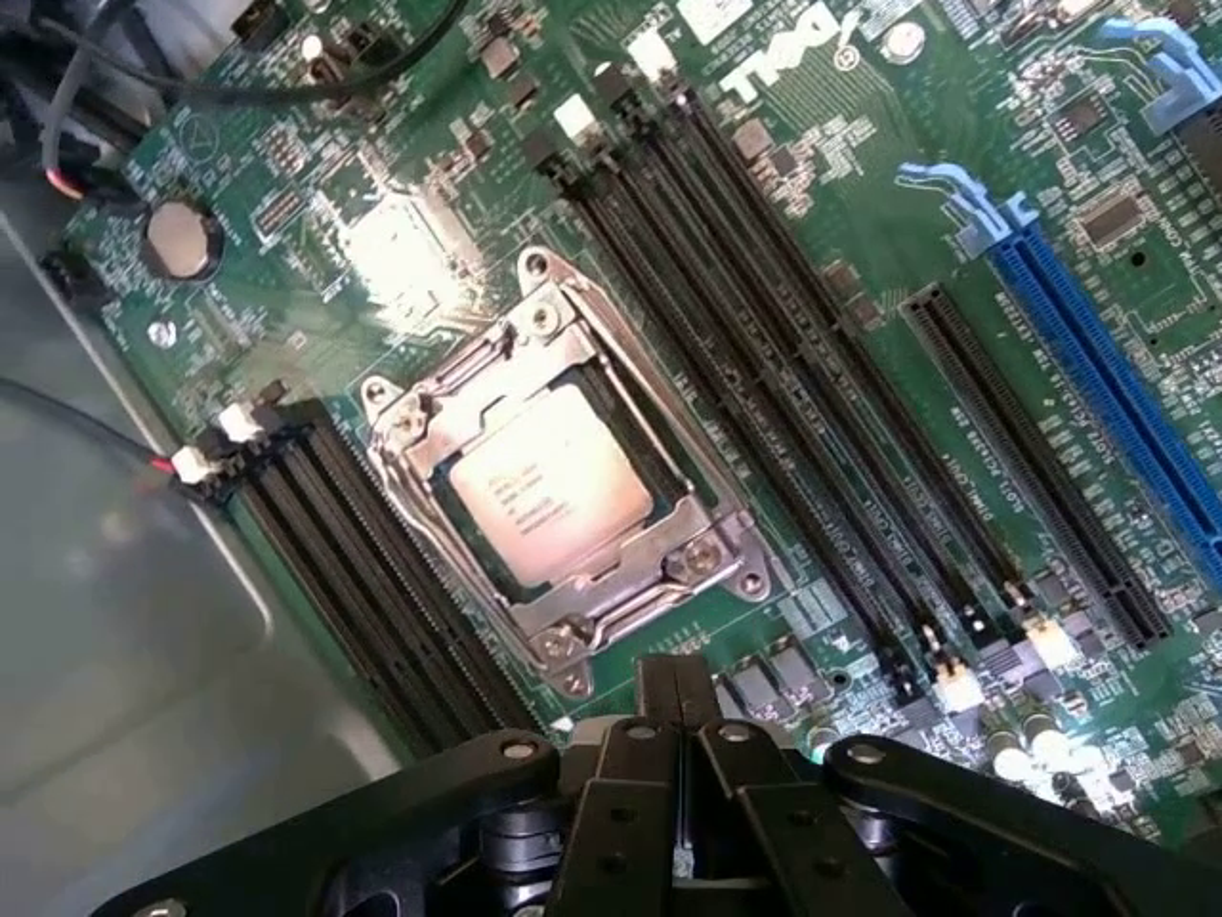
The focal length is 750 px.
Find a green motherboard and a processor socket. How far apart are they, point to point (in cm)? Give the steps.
Green motherboard: pixel (379, 218), depth ≈ 19.3 cm
Processor socket: pixel (554, 467), depth ≈ 18.5 cm
Difference in the image plane ≈ 7.9 cm
Depth difference = 19.3 - 18.5 = 0.8 cm
Straight-line distance = √(difference in the image plane² + depth difference²) = √(7.9² + 0.8²) = 7.9 cm
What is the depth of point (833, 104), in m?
0.16
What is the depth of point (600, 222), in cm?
17.5
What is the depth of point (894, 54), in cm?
15.7
